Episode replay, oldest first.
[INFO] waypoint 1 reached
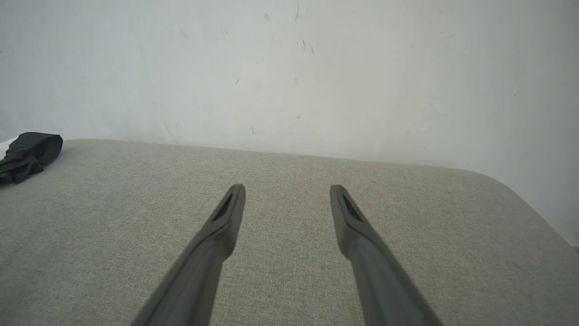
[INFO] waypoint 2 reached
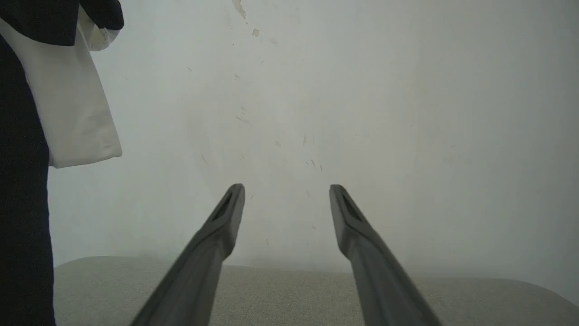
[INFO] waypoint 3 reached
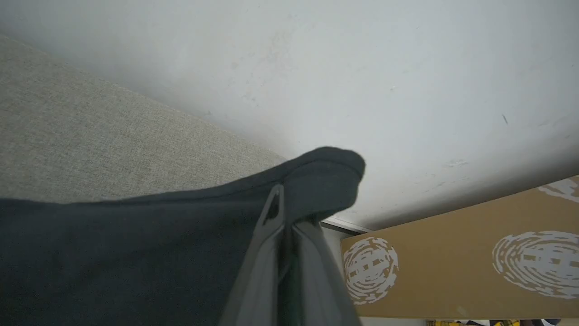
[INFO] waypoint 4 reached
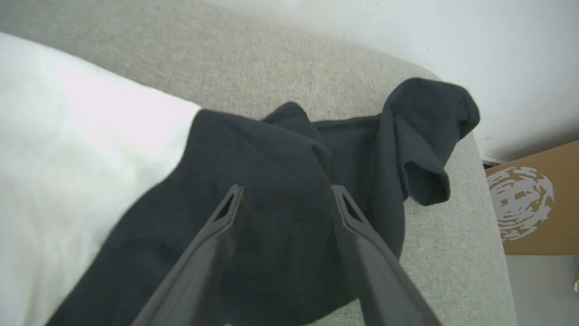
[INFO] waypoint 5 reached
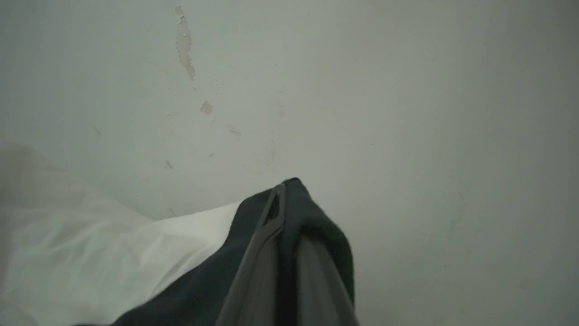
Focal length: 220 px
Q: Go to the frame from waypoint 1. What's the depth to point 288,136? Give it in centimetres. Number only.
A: 58.9
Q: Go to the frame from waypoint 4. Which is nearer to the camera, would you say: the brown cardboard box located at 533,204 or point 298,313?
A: point 298,313
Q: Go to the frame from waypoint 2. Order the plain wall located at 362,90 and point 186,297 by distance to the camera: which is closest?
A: point 186,297
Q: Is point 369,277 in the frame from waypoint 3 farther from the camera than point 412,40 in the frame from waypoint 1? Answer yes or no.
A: Yes
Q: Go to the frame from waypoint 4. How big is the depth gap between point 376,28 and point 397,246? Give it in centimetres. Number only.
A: 15.4
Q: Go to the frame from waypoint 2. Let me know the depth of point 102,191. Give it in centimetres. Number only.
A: 68.0
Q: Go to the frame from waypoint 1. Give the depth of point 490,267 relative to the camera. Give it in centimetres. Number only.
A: 24.2
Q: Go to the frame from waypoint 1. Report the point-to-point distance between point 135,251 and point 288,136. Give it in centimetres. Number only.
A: 41.7
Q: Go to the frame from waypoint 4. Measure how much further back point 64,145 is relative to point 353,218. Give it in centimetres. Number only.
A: 4.1
